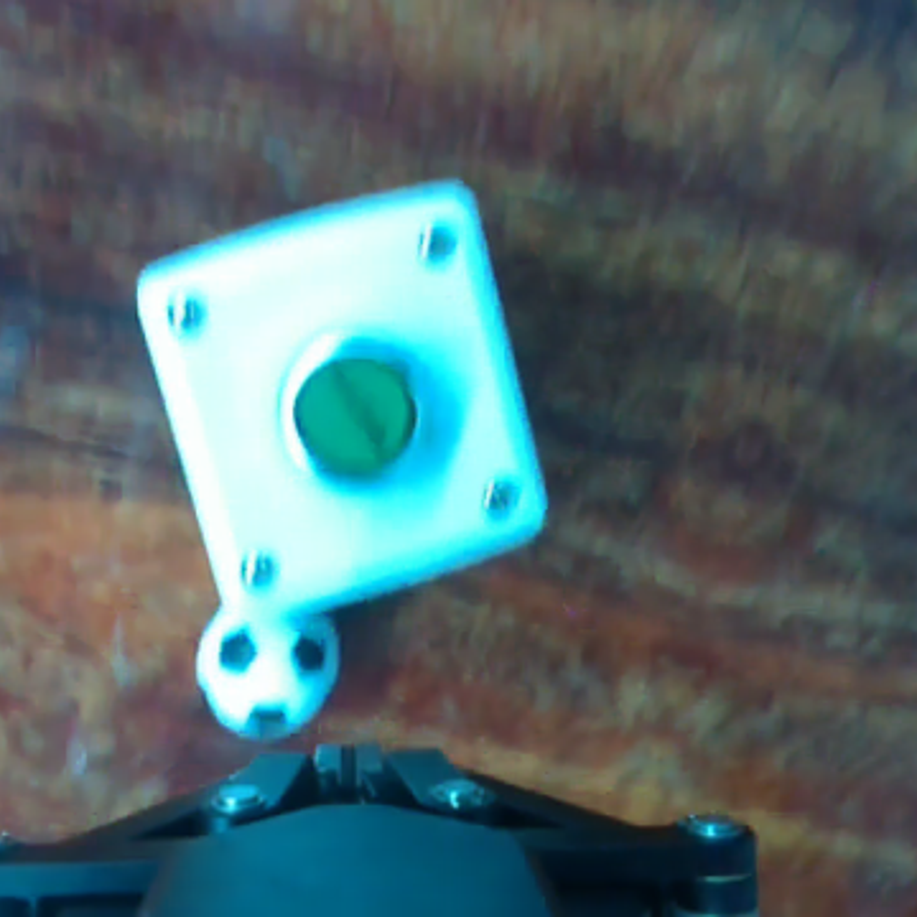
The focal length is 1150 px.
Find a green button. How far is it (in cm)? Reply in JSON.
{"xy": [352, 403], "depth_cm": 21.9}
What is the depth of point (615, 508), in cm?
31.7
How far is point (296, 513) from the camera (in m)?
0.231
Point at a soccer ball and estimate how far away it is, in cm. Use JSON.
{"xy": [268, 658], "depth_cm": 27.7}
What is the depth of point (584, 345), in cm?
31.0
